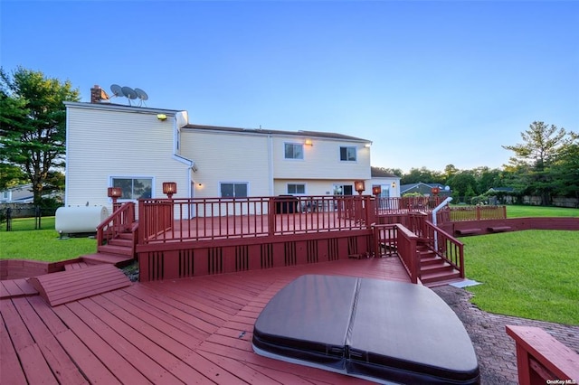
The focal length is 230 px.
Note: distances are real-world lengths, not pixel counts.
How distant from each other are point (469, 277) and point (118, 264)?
9.06 metres

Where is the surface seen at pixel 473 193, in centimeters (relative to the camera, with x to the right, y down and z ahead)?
(2929, 22, 3616)

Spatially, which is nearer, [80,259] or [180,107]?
[80,259]

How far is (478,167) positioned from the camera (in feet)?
173

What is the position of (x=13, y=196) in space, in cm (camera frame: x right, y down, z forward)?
(-3811, 56, 3134)

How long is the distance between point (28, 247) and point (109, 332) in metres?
6.96

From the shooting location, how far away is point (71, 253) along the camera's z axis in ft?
19.2

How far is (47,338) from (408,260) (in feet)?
17.6

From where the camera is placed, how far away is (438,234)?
7973 millimetres

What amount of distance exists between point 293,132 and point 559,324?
13.3 m

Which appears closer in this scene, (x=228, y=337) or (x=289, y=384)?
(x=289, y=384)

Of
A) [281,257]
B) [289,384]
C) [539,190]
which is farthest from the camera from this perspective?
[539,190]

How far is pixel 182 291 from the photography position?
3.61 m

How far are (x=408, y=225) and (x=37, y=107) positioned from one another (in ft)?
81.0

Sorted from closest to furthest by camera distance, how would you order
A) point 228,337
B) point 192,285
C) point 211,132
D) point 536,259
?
point 228,337 → point 192,285 → point 536,259 → point 211,132

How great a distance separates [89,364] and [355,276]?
12.2 ft

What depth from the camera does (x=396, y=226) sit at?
558 centimetres

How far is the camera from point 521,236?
1194 centimetres

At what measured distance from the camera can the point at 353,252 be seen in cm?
544

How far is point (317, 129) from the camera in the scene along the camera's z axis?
63.7ft

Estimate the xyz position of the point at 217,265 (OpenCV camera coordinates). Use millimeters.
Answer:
(-1400, 1418, 4426)

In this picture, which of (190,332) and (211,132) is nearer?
(190,332)

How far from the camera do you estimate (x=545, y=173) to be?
25875mm
